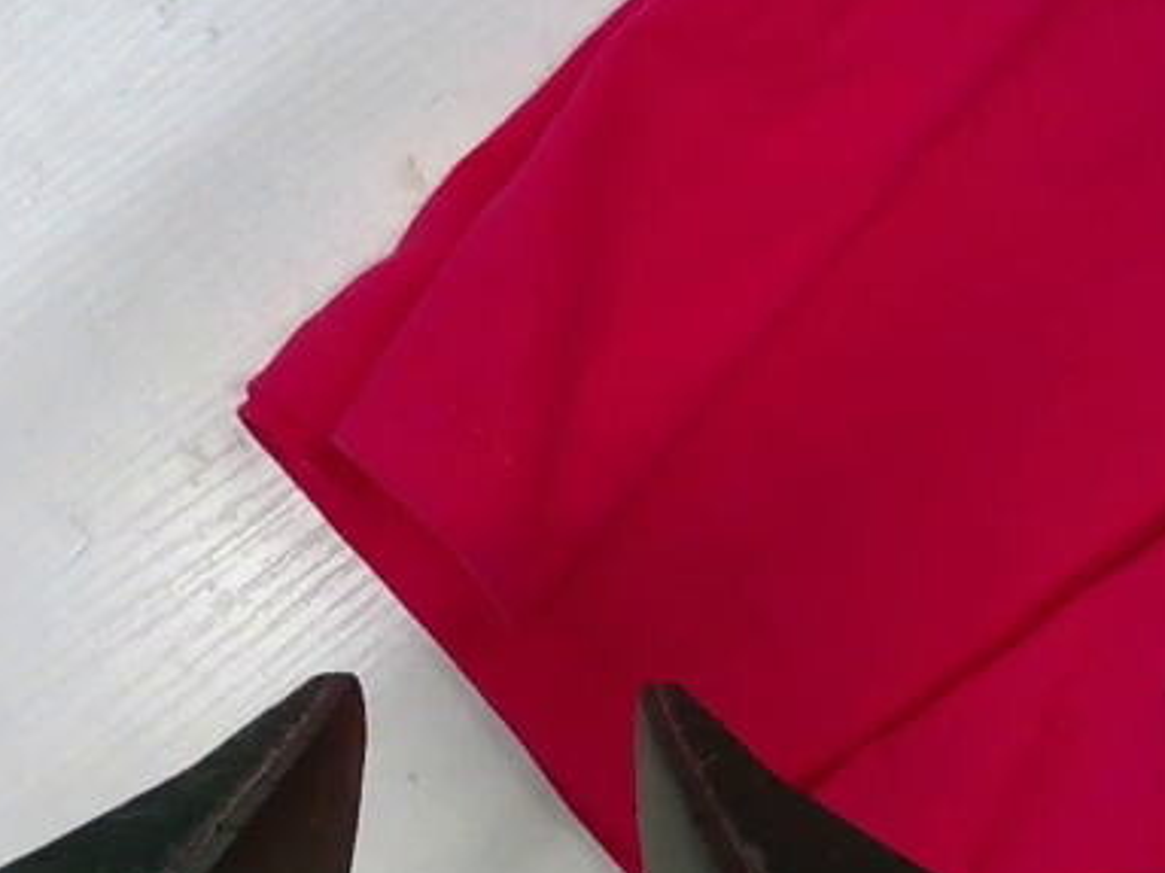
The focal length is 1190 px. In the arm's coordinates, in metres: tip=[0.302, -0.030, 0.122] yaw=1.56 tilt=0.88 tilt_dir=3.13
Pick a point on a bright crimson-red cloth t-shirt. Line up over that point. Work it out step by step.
Bright crimson-red cloth t-shirt: pixel (962, 354)
Going straight down, the gripper lands at: (517, 647)
Gap right in the picture ≈ 0.093 m
Gap up in the picture ≈ 0.062 m
Picture right, in the arm's axes = (cos(yaw), sin(yaw)) = (cos(1.56), sin(1.56)) = (0.011, 1.000)
Picture up, in the arm's axes = (-sin(yaw), cos(yaw)) = (-1.000, 0.011)
Move = gap right × picture right + gap up × picture up = 0.093 × (0.011, 1.000) + 0.062 × (-1.000, 0.011) = (-0.061, 0.094) m
Goal = tip + move = (0.302, -0.030) + (-0.061, 0.094) = (0.241, 0.064) m
Distance to move = √((-0.061)² + 0.094²) = 0.112 m
Lined up already (within 0.02 m)? 0.112 ≥ 0.02, so no
